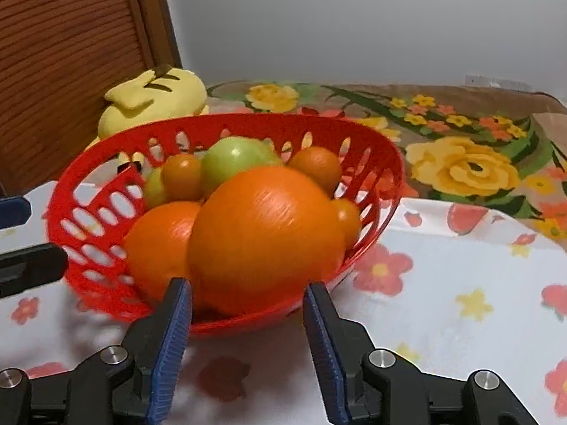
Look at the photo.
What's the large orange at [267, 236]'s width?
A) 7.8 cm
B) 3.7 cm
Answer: A
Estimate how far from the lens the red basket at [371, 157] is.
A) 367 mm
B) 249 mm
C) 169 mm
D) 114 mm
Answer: B
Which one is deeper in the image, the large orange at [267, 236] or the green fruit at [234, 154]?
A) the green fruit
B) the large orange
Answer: A
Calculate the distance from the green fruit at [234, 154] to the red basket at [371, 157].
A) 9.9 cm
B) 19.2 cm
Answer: A
